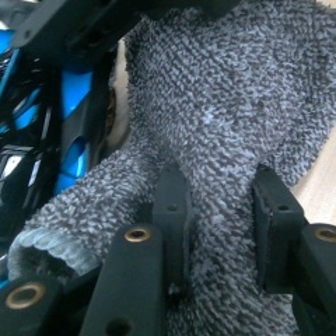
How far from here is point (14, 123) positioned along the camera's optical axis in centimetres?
10.3

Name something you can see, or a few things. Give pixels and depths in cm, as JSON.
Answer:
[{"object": "grey terry cloth", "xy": [240, 105], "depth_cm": 9.0}]

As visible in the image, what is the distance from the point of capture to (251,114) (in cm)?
9.0

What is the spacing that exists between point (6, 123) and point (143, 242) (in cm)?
6.7

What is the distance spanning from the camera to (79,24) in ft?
0.312

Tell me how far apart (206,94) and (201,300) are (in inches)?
2.27

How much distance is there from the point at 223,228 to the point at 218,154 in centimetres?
2.1

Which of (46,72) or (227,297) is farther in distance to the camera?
(46,72)

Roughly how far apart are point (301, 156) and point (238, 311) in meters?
0.054

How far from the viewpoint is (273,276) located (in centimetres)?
7.3

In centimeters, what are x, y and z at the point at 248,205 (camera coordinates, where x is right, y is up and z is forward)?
(2.2, -1.0, 8.3)

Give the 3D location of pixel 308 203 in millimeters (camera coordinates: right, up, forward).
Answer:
(64, -16, 134)

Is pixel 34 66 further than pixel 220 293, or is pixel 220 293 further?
pixel 34 66

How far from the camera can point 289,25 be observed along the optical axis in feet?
0.308

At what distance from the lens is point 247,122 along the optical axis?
0.089 metres

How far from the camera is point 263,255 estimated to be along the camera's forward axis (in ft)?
0.245

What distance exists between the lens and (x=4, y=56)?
0.113m

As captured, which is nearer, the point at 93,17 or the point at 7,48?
the point at 93,17
